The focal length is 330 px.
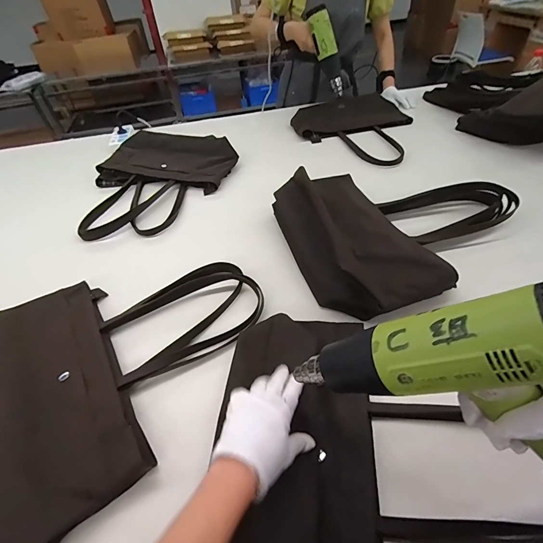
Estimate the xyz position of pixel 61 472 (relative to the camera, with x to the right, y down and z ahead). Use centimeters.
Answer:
(-26.1, 25.1, 41.3)

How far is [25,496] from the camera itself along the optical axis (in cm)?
39.8

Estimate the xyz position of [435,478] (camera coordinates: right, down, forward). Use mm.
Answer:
(198, 250, 400)

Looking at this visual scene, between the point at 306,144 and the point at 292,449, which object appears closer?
the point at 292,449

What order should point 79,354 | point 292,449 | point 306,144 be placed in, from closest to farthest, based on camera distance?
point 292,449 < point 79,354 < point 306,144

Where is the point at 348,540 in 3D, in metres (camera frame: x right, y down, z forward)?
(0.085, 0.297, 0.366)

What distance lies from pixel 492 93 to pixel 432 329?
1186mm

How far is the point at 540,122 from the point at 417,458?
0.950 metres

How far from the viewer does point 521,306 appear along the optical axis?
0.239 m

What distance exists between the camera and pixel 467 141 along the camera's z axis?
3.407 feet

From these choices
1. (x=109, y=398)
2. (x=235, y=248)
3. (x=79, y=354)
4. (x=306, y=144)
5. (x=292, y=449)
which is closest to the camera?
(x=292, y=449)

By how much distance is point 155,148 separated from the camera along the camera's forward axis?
1024 millimetres

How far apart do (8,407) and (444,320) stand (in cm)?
59.1

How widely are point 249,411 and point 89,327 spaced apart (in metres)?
0.346

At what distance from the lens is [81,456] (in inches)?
16.69

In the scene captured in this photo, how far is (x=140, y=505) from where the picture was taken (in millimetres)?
413

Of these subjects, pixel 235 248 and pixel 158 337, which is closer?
pixel 158 337

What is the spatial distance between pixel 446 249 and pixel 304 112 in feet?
2.539

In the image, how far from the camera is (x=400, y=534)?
366 millimetres

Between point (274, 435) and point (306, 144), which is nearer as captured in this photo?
point (274, 435)

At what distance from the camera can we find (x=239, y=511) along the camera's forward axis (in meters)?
0.309

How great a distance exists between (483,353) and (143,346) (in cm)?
49.6

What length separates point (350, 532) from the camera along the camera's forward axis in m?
0.372
